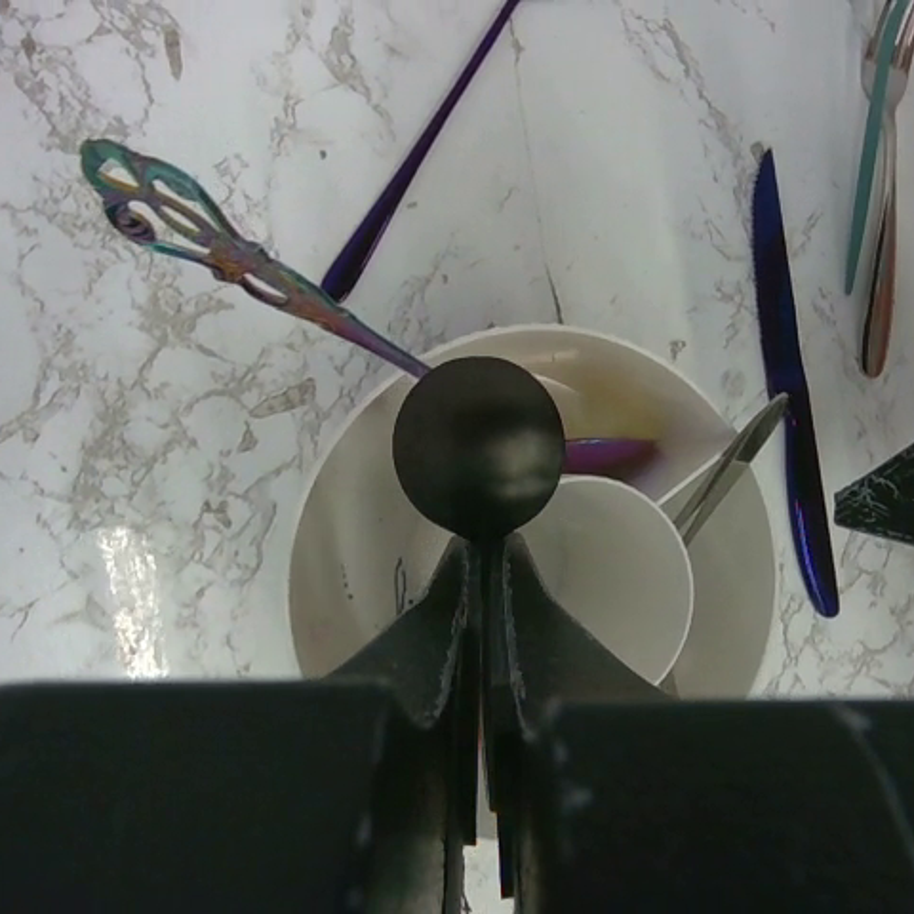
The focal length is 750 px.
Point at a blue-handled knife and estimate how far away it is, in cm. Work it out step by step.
Position in the image: (775, 294)
Opposite edges: (756, 180), (822, 616)
Span in pixels = sqrt((822 - 756)^2 + (616 - 180)^2) = 441 px
Physical span: about 20.3 cm
Depth = focal length * physical span / span in pixels = 750 * 20.3 / 441 = 34.5 cm
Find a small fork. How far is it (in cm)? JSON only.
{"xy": [876, 332], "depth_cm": 35.6}
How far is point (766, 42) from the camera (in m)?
0.344
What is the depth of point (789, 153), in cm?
34.6
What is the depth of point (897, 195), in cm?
36.2
